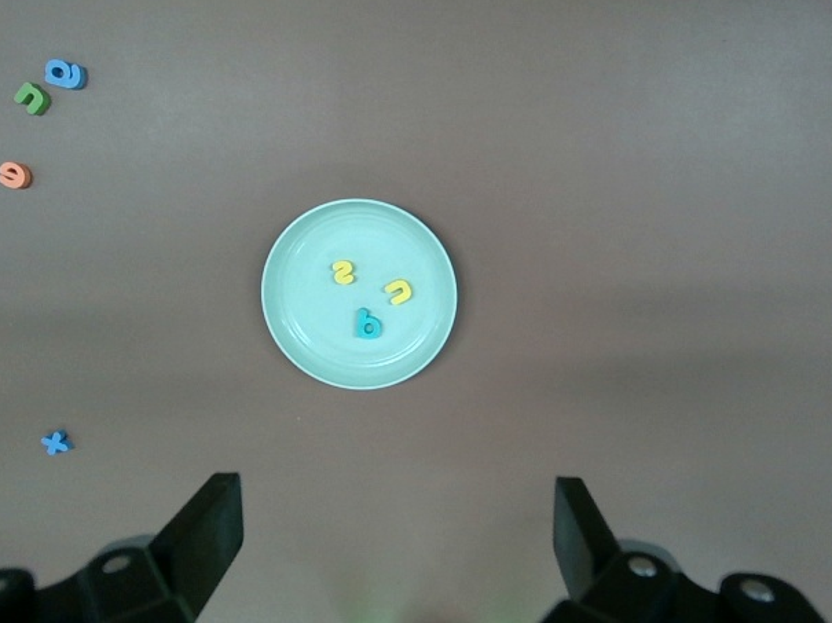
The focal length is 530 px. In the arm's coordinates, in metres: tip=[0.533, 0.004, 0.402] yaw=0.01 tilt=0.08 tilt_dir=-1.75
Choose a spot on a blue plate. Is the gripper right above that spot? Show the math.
Blue plate: at (332, 314)
Where the gripper would land: (428, 280)
Gap right in the image ≈ -0.102 m
Gap up in the image ≈ -0.035 m
Image right, in the arm's axes = (cos(yaw), sin(yaw)) = (cos(0.01), sin(0.01)) = (1.000, 0.010)
Image up, in the arm's axes = (-sin(yaw), cos(yaw)) = (-0.010, 1.000)
Move = gap right × image right + gap up × image up = -0.102 × (1.000, 0.010) + (-0.035) × (-0.010, 1.000) = (-0.102, -0.036) m
New position = tip + move = (0.533, 0.004) + (-0.102, -0.036) = (0.431, -0.032) m
Distance to move = √((-0.102)² + (-0.036)²) = 0.108 m
Lined up (within 0.02 m)? 0.108 ≥ 0.02, so no
